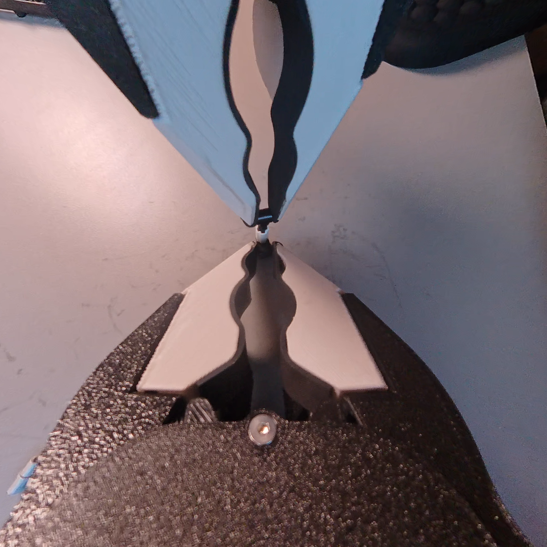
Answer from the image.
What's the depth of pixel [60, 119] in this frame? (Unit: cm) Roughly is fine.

17

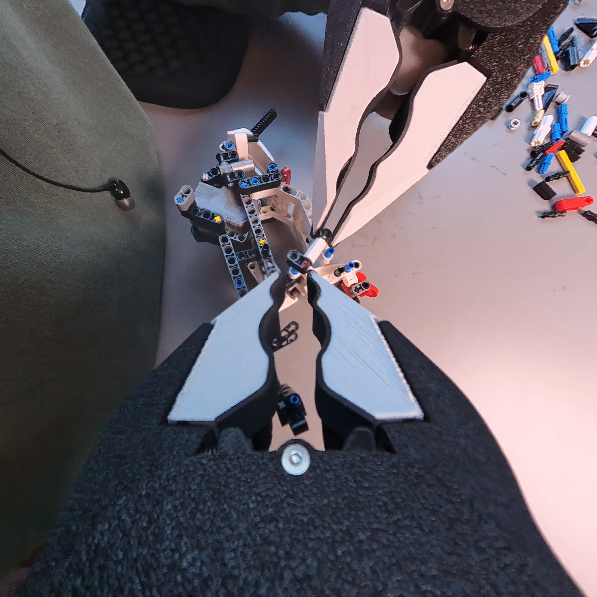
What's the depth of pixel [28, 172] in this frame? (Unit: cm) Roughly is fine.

14

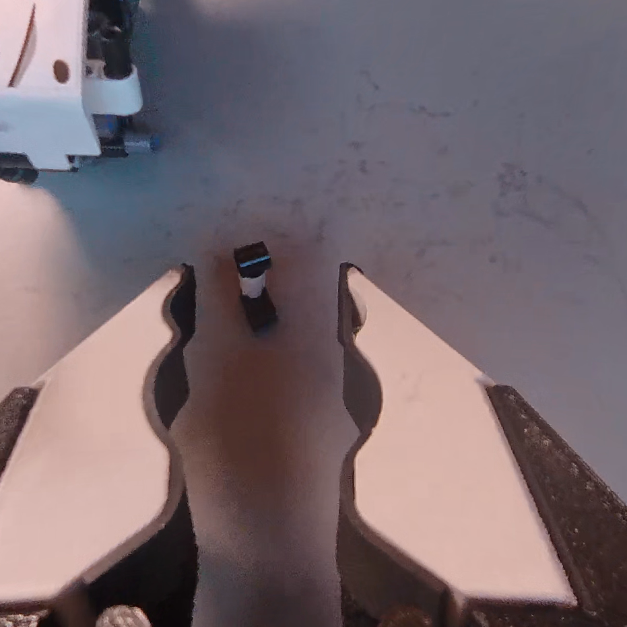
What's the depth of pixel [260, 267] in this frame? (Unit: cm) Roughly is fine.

14

